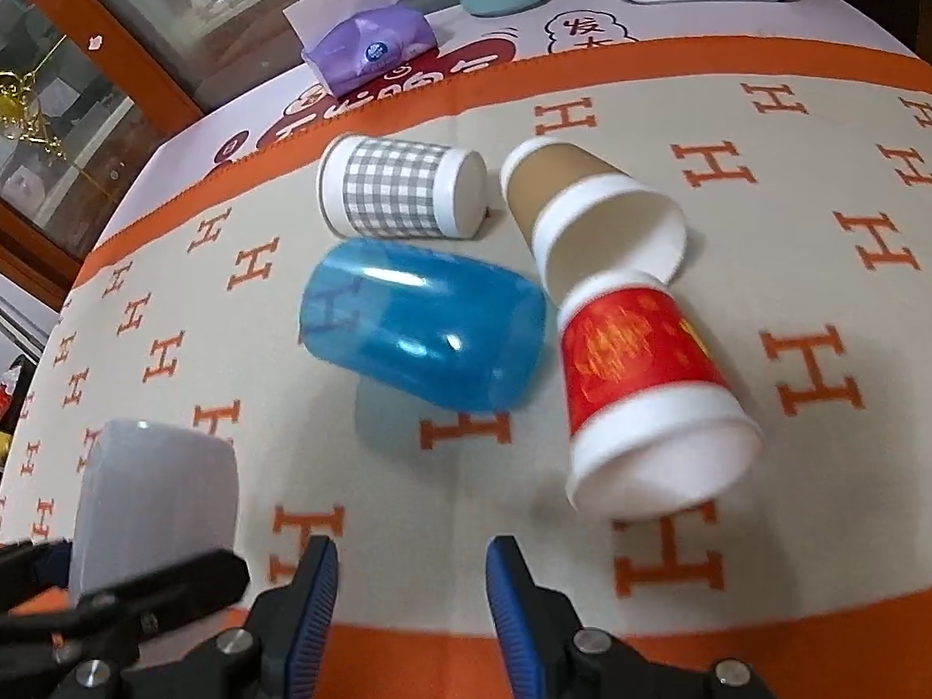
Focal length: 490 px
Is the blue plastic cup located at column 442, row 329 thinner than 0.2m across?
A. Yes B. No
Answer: A
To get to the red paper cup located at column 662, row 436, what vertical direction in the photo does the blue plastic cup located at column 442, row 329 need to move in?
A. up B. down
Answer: B
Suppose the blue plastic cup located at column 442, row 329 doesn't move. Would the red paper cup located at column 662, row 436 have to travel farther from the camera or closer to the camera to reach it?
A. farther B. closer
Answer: A
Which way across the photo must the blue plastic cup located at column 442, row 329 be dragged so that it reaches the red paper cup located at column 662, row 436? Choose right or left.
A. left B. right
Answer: B
